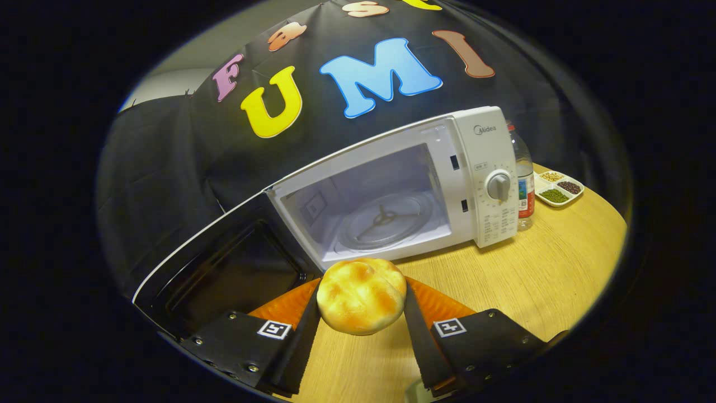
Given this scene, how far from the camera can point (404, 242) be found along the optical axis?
312mm

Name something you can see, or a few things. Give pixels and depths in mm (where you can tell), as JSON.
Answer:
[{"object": "water bottle", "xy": [524, 179]}, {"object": "bun", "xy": [361, 295], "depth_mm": 104}, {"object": "glass turntable", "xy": [385, 221]}, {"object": "desk", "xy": [537, 279]}, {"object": "microwave", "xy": [391, 190], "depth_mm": 544}]

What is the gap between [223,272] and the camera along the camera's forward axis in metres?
0.18

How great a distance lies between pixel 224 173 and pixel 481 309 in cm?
106.2

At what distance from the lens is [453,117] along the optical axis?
0.556ft

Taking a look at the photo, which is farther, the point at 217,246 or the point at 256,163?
the point at 256,163

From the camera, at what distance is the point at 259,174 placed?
0.68 metres

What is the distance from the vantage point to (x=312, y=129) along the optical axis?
56.2 cm

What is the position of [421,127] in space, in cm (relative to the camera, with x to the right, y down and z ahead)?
(7.0, -11.2, 19.4)

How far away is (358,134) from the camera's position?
54.7 cm

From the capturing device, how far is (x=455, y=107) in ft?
1.44

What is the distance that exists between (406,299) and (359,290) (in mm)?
36

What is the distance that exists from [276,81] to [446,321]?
33.35 inches

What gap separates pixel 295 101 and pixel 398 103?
36.3cm

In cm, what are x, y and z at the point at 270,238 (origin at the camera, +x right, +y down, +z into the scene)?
(-15.9, 5.8, 28.2)

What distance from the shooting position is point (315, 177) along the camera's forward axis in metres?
0.24

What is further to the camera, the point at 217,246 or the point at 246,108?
the point at 246,108

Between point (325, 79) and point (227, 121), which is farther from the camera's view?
point (227, 121)
